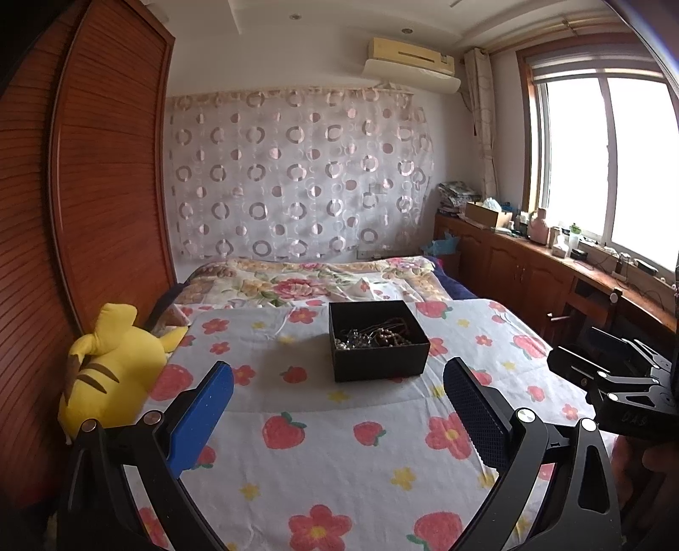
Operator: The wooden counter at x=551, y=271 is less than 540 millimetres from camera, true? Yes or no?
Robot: No
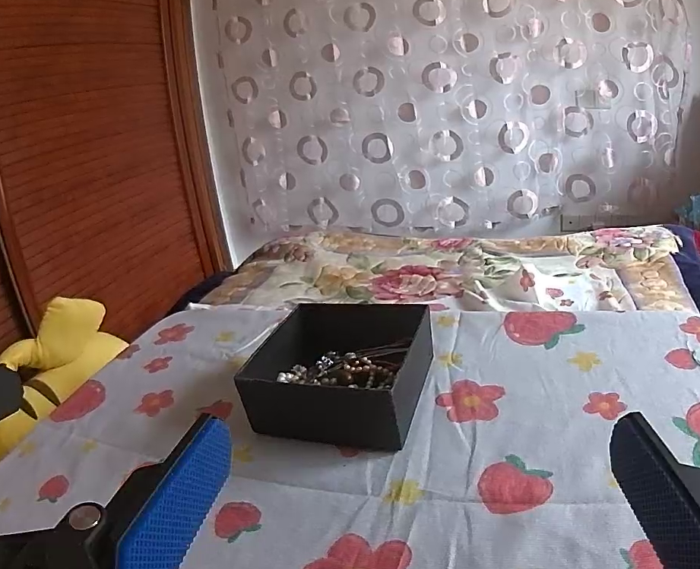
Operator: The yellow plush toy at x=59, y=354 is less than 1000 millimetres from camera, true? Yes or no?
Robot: Yes
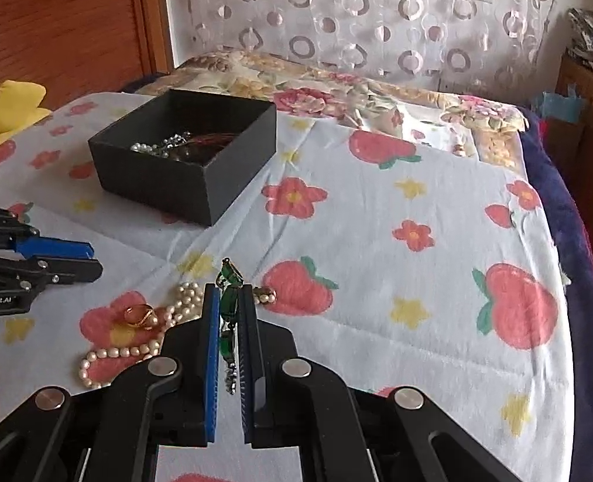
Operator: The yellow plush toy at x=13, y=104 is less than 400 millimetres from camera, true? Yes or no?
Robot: No
